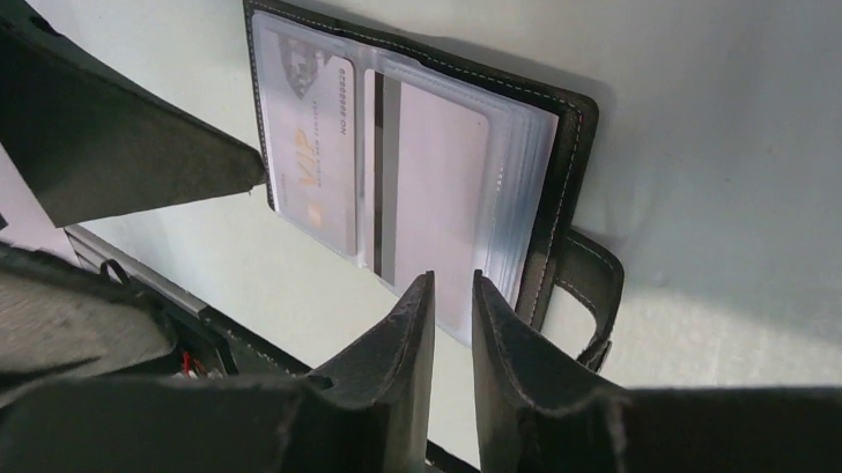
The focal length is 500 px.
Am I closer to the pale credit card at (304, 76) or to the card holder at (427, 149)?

The card holder

